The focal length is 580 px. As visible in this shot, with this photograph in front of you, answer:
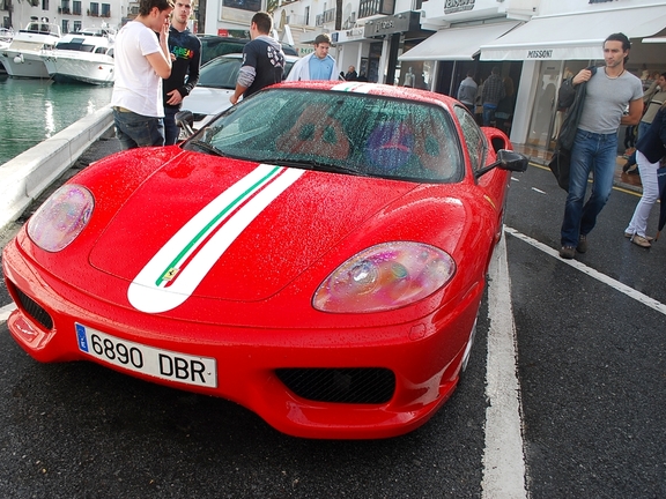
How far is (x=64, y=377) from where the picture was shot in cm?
212

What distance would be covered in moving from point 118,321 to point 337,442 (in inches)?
31.8

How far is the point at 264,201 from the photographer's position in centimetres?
216

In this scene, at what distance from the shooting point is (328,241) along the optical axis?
6.42ft

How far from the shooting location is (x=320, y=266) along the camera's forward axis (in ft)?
6.06

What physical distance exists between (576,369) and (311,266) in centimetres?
152

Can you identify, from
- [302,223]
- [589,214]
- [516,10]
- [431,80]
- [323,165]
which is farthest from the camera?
[431,80]

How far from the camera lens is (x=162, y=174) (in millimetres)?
2405

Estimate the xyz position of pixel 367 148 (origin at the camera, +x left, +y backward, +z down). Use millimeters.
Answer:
(-155, -2659, -462)

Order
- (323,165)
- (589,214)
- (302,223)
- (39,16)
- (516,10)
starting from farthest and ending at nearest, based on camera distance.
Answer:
(39,16)
(516,10)
(589,214)
(323,165)
(302,223)

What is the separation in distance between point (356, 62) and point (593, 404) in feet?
105

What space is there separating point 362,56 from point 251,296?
30.7 meters

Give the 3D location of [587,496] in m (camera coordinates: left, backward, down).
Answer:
(-0.79, -1.81, 0.76)

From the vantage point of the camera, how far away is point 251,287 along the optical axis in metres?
1.76

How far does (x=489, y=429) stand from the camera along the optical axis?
211 cm

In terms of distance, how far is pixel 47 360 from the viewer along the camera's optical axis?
1854 millimetres

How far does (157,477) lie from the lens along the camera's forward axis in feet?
5.53

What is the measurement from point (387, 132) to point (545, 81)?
1328 centimetres

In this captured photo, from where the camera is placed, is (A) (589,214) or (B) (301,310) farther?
(A) (589,214)

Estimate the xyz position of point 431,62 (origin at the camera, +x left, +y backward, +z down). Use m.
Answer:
(-3.60, -21.25, -6.81)

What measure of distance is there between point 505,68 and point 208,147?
15.3 m

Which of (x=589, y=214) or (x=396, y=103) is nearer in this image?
(x=396, y=103)
